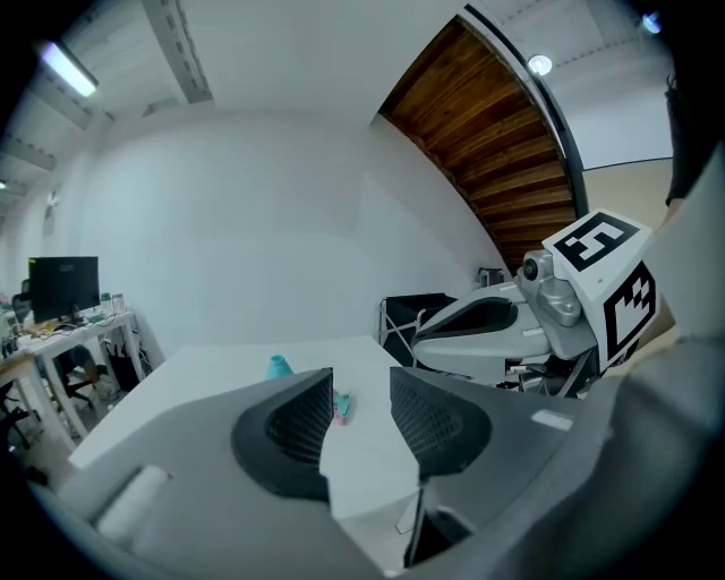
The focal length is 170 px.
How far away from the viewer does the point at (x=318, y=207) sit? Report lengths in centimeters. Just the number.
122.0
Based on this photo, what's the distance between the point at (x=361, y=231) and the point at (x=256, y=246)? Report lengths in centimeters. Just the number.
81.4
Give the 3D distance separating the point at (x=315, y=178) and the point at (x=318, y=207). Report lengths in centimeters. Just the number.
25.1
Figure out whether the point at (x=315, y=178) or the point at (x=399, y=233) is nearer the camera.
point at (x=315, y=178)
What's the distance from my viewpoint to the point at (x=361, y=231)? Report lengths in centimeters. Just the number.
134.9
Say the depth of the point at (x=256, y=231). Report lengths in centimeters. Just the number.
108.8
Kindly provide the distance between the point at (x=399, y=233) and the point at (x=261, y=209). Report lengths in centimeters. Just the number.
114.1
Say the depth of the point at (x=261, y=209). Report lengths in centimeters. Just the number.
107.7
